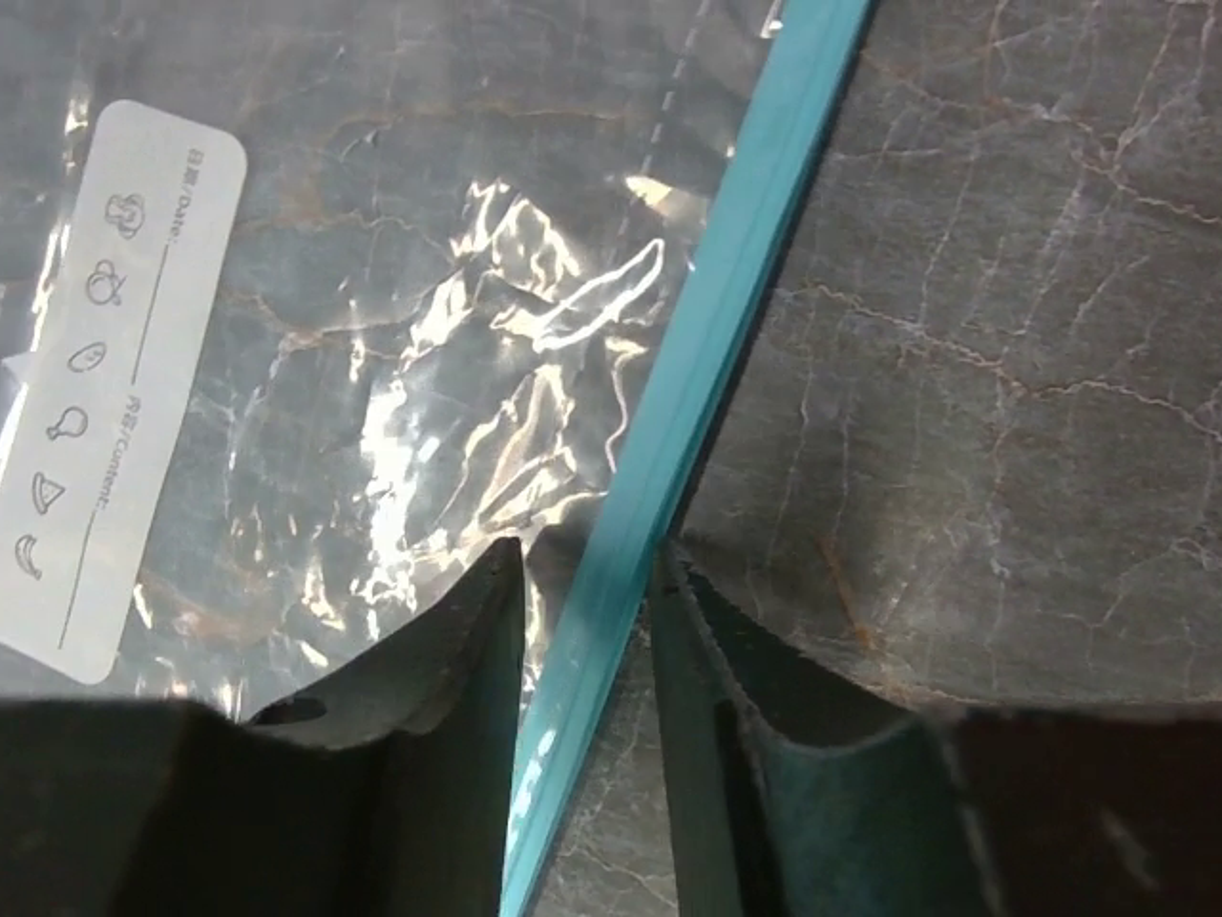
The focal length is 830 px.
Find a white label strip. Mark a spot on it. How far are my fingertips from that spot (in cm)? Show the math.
Where the fingertips would meet: at (586, 554), depth ≈ 15.0 cm
White label strip: at (107, 371), depth ≈ 18.0 cm
Forward = object depth - fingertip depth = 18.0 - 15.0 = 3.0 cm
Right of the fingertips ≈ -10.5 cm
Down from the fingertips ≈ -3.6 cm
Distance = √(forward² + right² + down²) = √(3.0² + (-10.5)² + (-3.6)²) = 11.5 cm
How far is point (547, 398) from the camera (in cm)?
15.7
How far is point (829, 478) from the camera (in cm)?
14.6
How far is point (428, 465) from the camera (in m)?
0.164
